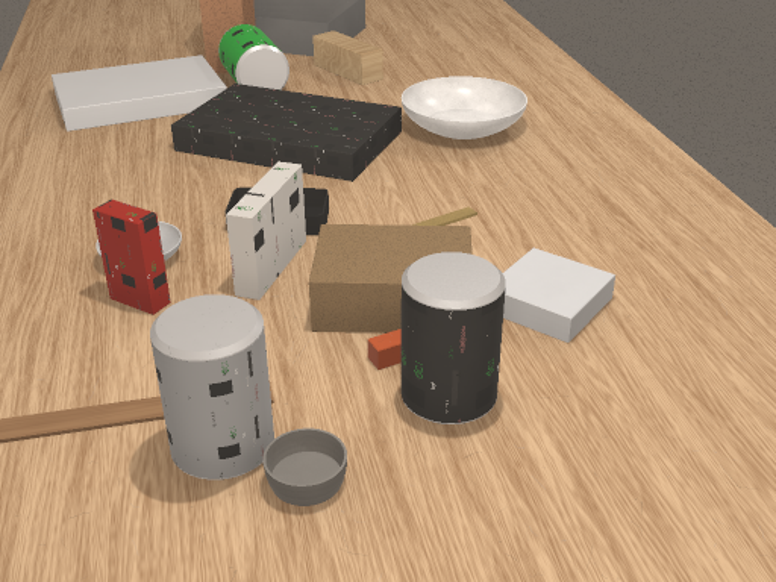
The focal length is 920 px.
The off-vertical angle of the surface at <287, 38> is 0°.
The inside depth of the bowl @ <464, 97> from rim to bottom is 0.033m.
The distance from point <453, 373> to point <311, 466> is 0.119m.
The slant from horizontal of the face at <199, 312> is 0°.
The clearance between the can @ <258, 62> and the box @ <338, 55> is 0.068m.
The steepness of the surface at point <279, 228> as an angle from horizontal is 90°.
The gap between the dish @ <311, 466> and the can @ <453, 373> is 0.072m.
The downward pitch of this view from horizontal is 33°.
